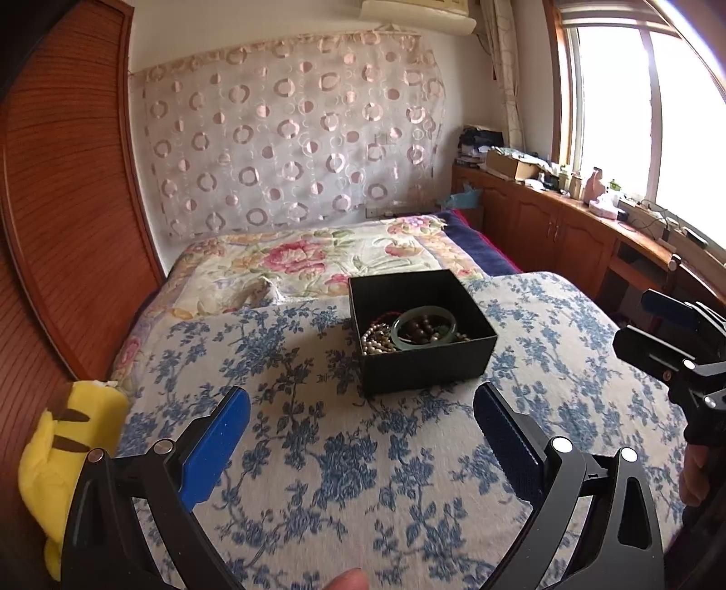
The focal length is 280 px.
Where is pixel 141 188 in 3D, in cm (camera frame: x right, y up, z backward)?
(-169.3, 91.9, -148.2)

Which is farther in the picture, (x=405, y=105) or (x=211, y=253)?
(x=405, y=105)

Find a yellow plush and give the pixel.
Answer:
(68,436)

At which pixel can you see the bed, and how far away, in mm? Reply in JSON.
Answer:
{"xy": [409, 477], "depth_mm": 189}

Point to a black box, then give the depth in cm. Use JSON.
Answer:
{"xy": [427, 363], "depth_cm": 23.8}

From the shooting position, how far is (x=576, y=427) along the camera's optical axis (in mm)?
199

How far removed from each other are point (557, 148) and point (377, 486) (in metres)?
2.159

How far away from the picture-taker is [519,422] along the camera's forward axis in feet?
0.252

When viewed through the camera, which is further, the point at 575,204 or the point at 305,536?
the point at 575,204

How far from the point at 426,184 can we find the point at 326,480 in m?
2.199

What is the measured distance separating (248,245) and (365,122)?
1.263 m

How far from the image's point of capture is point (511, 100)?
142.4 cm

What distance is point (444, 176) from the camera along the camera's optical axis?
2048 mm

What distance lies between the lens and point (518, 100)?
1.436m

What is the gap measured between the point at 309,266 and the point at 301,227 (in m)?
1.113

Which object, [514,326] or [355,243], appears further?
[355,243]

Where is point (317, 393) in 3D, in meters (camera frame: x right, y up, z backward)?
(-0.044, -0.082, -0.262)

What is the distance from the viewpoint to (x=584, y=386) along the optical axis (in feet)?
0.771

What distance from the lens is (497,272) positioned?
99.5 cm

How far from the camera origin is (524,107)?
4.708ft
